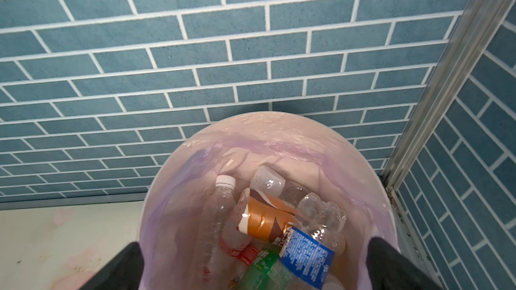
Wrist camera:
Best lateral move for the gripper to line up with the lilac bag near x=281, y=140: right.
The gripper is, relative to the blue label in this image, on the left.
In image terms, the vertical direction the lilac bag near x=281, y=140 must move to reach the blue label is down.
